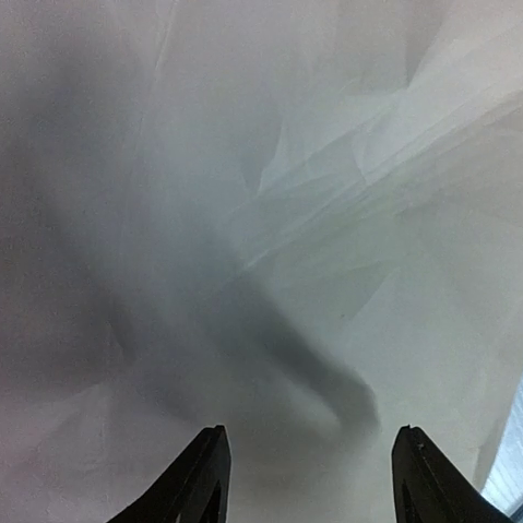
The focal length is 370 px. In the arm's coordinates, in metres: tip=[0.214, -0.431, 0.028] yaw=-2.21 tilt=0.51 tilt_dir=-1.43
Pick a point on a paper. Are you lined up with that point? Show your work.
Paper: at (265, 221)
Where the gripper would land: (289, 405)
Offset right in the image ≈ -0.007 m
Offset up in the image ≈ 0.061 m
Image right, in the arm's axes = (cos(yaw), sin(yaw)) = (cos(-2.21), sin(-2.21)) = (-0.597, -0.803)
Image up, in the arm's axes = (-sin(yaw), cos(yaw)) = (0.803, -0.597)
Move = offset right × image right + offset up × image up = -0.007 × (-0.597, -0.803) + 0.061 × (0.803, -0.597) = (0.053, -0.031) m
Target = tip + move = (0.214, -0.431) + (0.053, -0.031) = (0.267, -0.462) m
Length of the move = √(0.053² + (-0.031)²) = 0.061 m
Lined up (within 0.02 m)? 0.061 ≥ 0.02, so no
